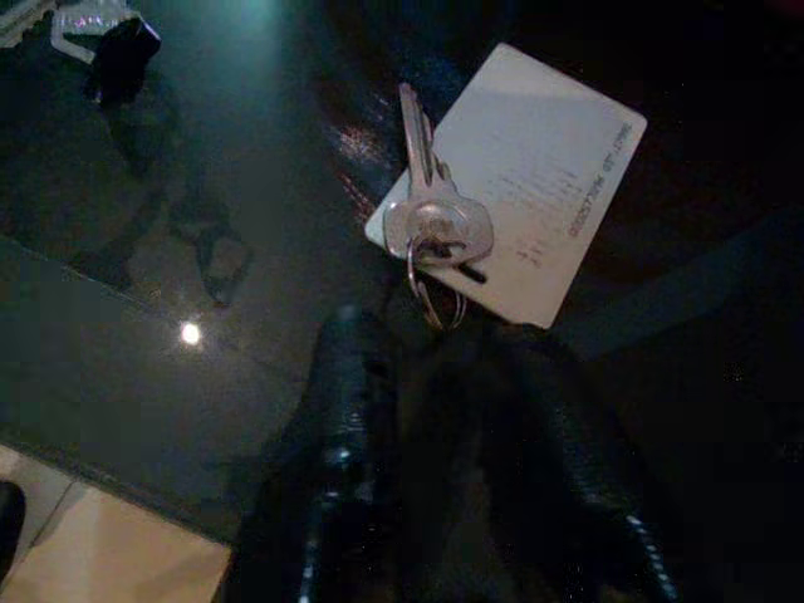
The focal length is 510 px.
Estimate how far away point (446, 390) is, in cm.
12.3
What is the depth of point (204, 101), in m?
0.135
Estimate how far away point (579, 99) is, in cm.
15.8
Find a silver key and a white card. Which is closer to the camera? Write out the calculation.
Silver key: pixel (436, 216), depth ≈ 12.7 cm
White card: pixel (534, 145), depth ≈ 14.9 cm
Compare the depths: 12.7 < 14.9
Closer to the camera: silver key
